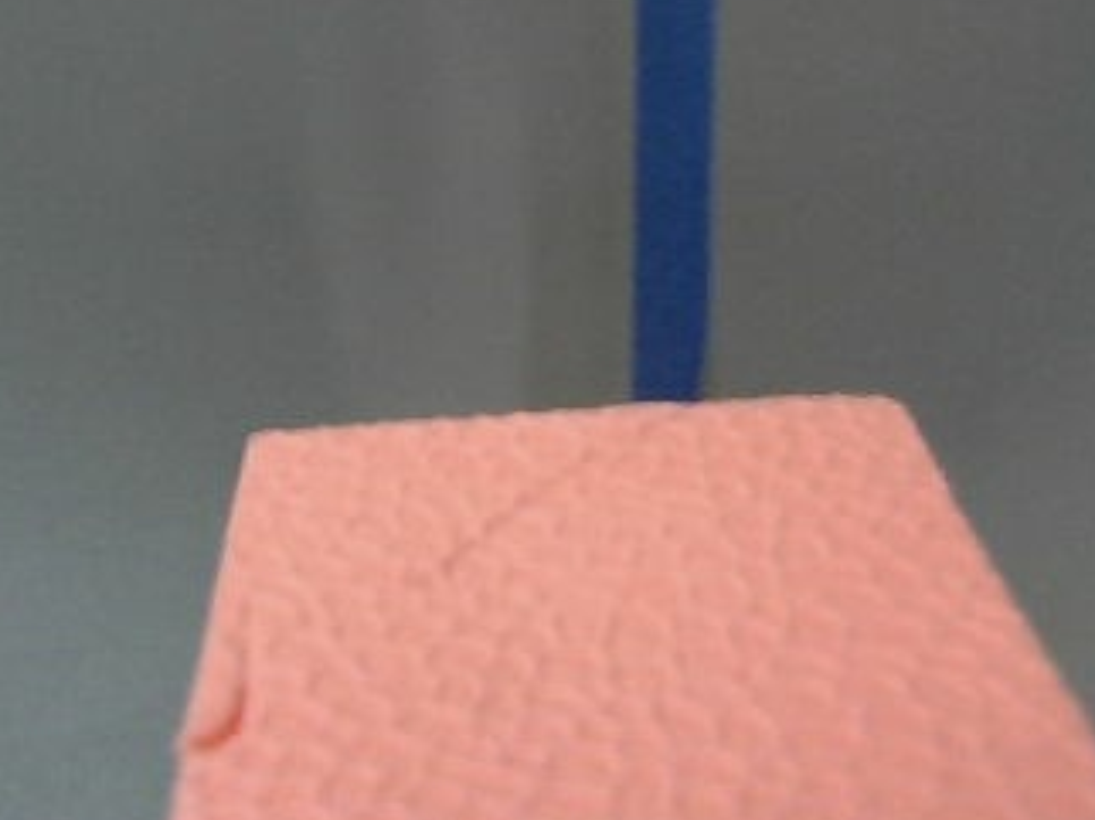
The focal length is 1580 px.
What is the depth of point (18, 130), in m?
0.208
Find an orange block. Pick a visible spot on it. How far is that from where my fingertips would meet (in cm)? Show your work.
Where the fingertips would meet: pixel (583, 765), depth ≈ 16.0 cm
Orange block: pixel (630, 702), depth ≈ 10.6 cm
Forward = object depth − fingertip depth = 10.6 − 16.0 = -5.4 cm
Right of the fingertips ≈ -0.1 cm
Down from the fingertips ≈ -2.4 cm
Straight-line distance = √(forward² + right² + down²) = √((-5.4)² + (-0.1)² + (-2.4)²) = 5.9 cm
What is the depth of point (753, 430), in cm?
13.9
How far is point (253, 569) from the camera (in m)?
0.123
